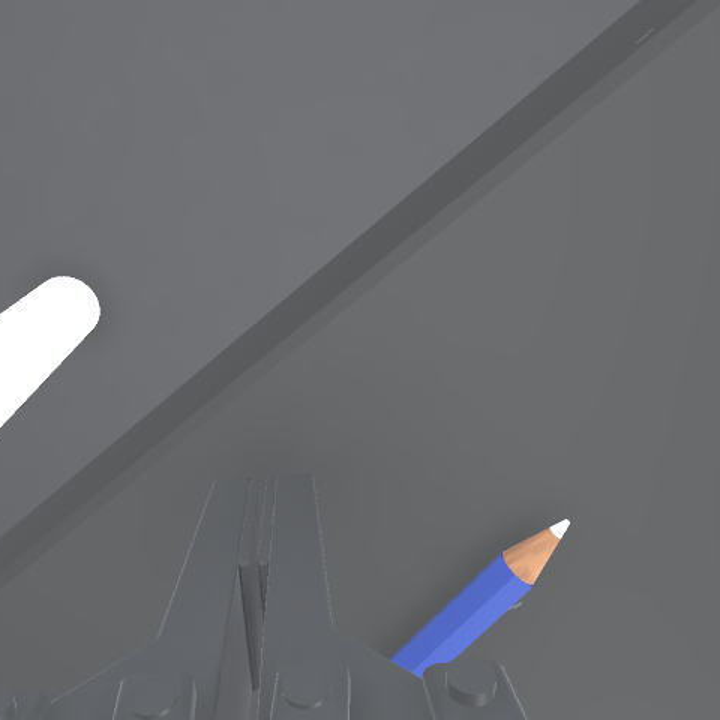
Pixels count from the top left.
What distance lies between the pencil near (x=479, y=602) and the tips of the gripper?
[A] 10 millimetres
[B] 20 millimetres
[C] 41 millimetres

C

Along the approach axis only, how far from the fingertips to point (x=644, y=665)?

12 millimetres

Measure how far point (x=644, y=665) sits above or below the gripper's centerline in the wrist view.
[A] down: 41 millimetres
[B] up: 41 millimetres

A

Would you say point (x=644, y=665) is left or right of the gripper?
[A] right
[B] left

A

